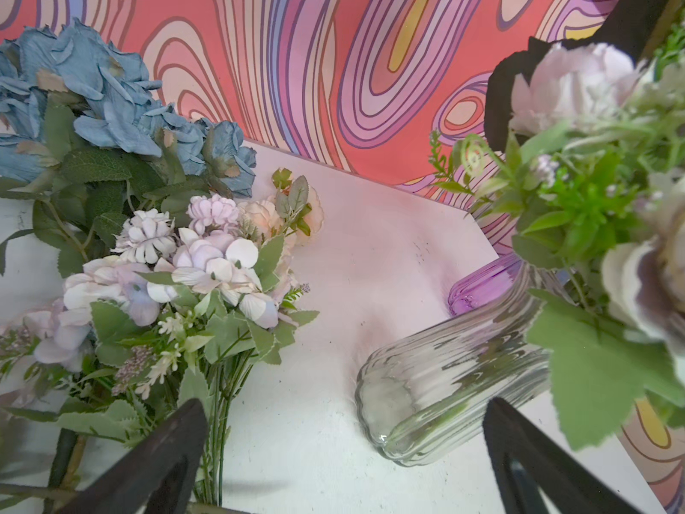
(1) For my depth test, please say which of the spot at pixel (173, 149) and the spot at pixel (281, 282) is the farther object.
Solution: the spot at pixel (173, 149)
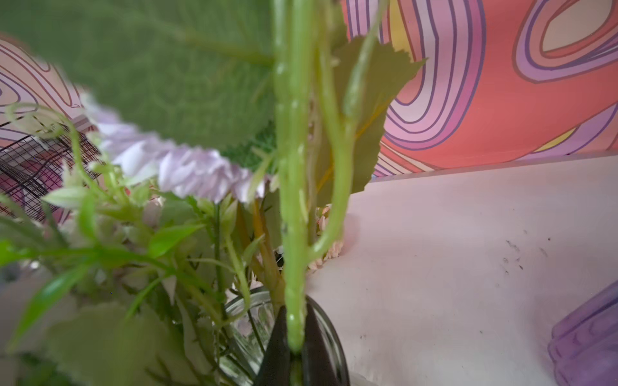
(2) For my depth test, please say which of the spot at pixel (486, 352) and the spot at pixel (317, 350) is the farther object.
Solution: the spot at pixel (486, 352)
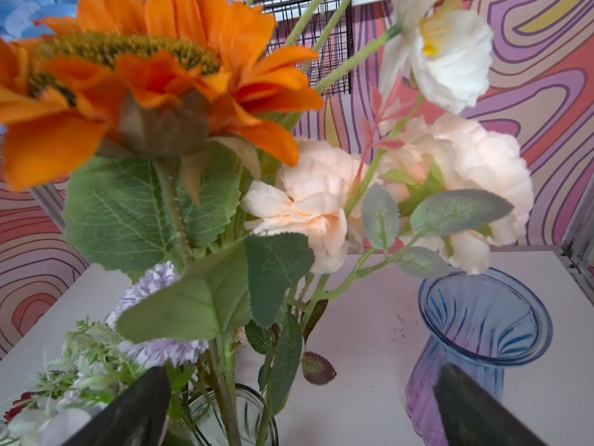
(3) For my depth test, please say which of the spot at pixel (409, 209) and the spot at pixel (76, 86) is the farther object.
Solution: the spot at pixel (409, 209)
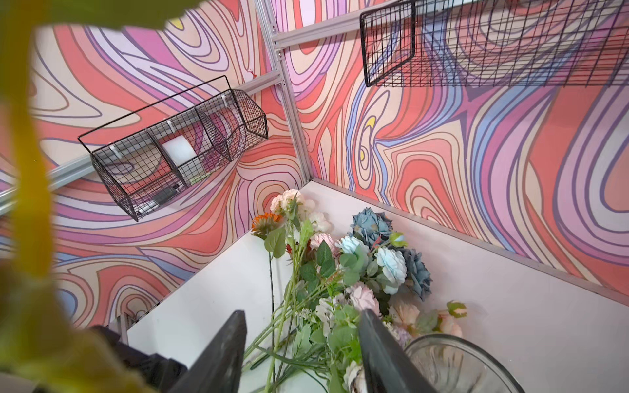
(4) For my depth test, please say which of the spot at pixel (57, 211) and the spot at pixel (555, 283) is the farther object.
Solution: the spot at pixel (57, 211)
